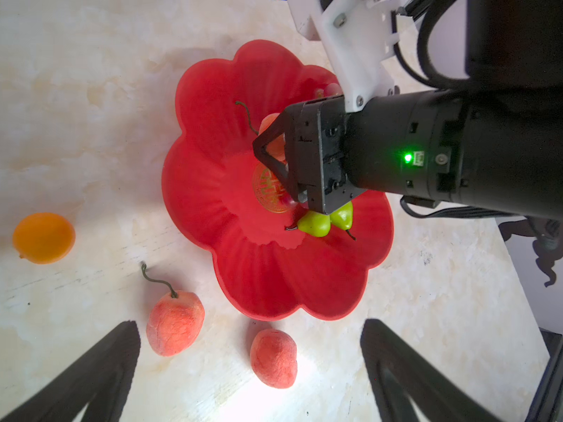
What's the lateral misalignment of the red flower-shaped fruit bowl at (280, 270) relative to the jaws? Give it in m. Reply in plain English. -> The left/right gap between the gripper fingers and the red flower-shaped fruit bowl at (280, 270) measures 0.034 meters to the right.
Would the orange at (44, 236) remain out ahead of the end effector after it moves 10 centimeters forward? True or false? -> false
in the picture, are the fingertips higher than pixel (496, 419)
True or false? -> True.
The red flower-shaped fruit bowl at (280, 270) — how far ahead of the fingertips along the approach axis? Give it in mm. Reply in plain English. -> The remaining forward travel before the fingers are even with the red flower-shaped fruit bowl at (280, 270) is 114 millimeters.
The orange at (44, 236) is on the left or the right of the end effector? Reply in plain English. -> Relative to the end effector, the orange at (44, 236) falls on the left.
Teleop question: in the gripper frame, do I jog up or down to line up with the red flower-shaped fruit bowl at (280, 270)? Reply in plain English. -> In the gripper's frame, the vertical direction toward the red flower-shaped fruit bowl at (280, 270) is down.
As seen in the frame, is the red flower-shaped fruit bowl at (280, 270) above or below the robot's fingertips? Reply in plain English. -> The red flower-shaped fruit bowl at (280, 270) appears above the robot's fingertips in the frame.
